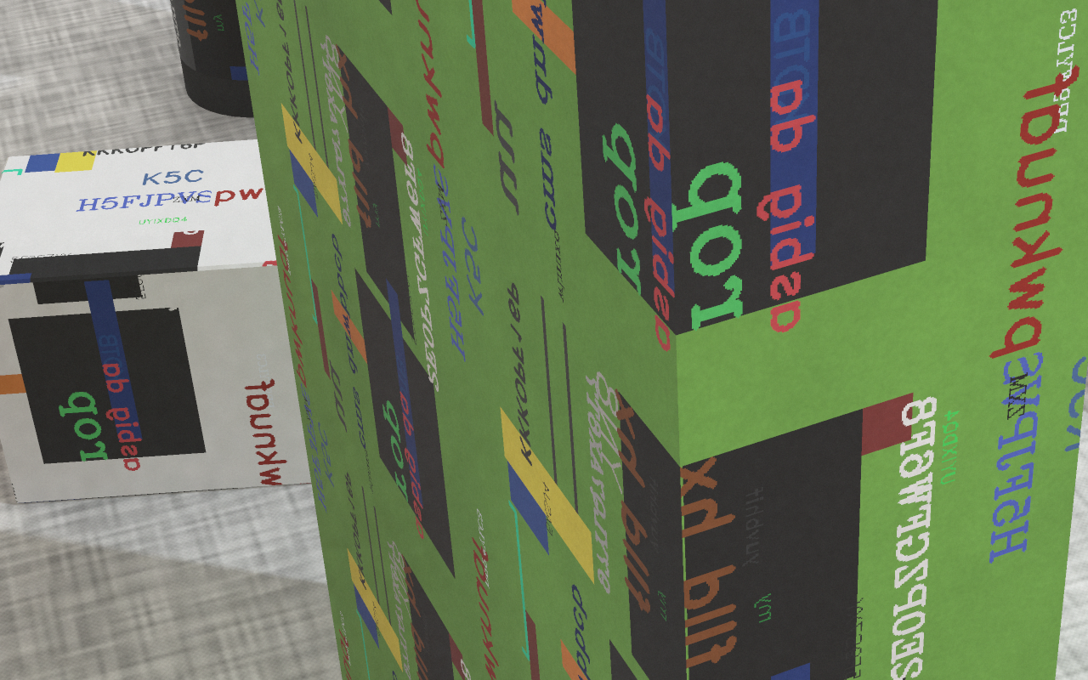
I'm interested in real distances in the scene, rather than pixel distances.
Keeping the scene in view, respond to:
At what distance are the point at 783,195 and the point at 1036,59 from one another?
3.3 cm

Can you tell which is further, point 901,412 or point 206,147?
point 206,147

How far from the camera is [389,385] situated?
37.5 centimetres

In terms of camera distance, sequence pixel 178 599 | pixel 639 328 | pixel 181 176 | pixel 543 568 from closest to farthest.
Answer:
pixel 639 328
pixel 543 568
pixel 178 599
pixel 181 176

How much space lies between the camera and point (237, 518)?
0.570 metres

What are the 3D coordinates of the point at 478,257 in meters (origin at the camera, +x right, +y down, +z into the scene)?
(-0.009, -0.012, 0.300)

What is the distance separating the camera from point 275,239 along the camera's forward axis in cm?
43.6

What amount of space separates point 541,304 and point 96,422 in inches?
12.28

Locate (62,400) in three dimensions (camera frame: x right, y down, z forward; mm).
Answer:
(-128, 16, 562)

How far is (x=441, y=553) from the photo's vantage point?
0.373 meters

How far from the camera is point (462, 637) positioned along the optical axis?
1.233 ft

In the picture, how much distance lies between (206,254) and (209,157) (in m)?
0.051

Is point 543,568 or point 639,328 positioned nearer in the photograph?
point 639,328

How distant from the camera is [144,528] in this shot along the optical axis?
0.569 m

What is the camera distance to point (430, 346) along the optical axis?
13.39 inches

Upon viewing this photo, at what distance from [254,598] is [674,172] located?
34.1 cm

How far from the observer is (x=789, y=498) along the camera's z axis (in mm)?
256

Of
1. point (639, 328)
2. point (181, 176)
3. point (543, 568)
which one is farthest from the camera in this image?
point (181, 176)

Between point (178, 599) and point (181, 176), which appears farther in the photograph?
point (181, 176)

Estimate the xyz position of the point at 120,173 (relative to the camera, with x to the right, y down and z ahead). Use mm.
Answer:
(-117, -46, 583)

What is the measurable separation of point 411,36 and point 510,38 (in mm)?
43

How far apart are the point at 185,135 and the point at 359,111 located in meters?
0.422

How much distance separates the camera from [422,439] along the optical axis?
36.3cm
